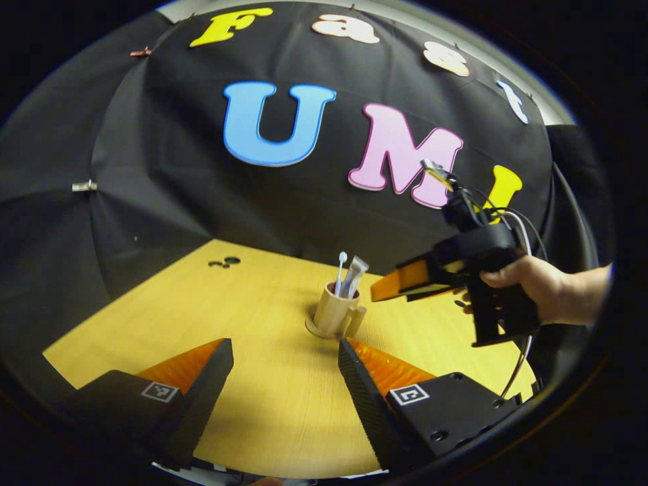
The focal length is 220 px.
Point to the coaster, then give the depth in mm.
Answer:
[315, 332], 414 mm

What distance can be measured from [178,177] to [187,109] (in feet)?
0.922

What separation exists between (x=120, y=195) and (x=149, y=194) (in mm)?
110

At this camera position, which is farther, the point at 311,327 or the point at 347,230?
the point at 347,230

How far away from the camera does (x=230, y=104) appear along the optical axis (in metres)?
0.492

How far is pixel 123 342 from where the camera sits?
8.08 inches

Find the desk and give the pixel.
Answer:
(262, 405)

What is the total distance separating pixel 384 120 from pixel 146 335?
83.6 cm

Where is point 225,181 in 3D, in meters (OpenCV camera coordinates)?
(-0.306, -0.225, 0.609)

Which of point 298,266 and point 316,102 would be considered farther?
point 298,266

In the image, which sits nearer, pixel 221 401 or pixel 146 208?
pixel 221 401

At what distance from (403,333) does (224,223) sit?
26.15 inches

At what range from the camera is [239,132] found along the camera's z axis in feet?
1.727

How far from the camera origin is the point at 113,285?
0.451m

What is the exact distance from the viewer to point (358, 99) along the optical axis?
1.688 feet

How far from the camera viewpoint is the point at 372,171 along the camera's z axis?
61.0 centimetres

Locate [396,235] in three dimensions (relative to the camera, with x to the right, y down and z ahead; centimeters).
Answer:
(24.8, -2.8, 70.8)

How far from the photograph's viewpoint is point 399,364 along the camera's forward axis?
10.7 centimetres

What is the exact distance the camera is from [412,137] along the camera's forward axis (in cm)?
56.0
